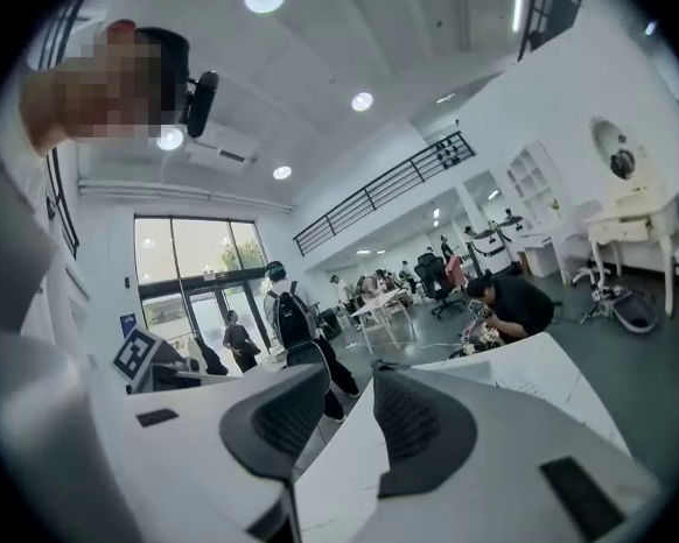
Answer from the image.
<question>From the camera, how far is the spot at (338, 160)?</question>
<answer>4.89 m</answer>
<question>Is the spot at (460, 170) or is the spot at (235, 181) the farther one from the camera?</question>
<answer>the spot at (235, 181)</answer>
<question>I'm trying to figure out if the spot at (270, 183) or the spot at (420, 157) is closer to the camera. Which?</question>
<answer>the spot at (420, 157)</answer>
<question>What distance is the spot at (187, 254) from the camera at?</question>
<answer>3.49 m</answer>
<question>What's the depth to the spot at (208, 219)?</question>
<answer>4.19 m</answer>
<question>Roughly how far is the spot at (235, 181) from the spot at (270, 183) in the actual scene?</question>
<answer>1.03 m</answer>
